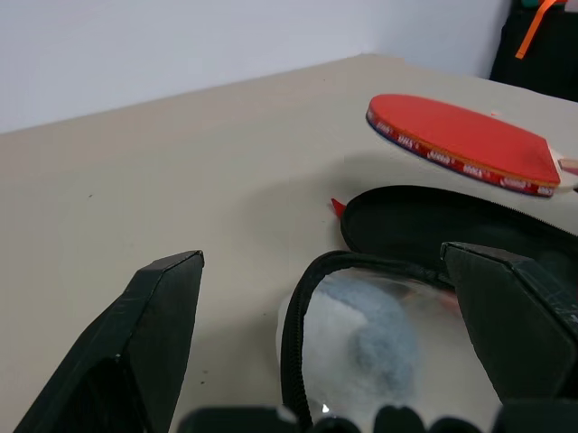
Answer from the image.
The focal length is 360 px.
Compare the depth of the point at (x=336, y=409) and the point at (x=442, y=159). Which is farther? the point at (x=442, y=159)
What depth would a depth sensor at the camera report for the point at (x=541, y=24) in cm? 95.7cm
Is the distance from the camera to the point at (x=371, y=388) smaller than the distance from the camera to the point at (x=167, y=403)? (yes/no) no
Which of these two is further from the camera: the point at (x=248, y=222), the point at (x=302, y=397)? the point at (x=248, y=222)
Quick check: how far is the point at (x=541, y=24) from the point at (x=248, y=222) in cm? 110.6cm
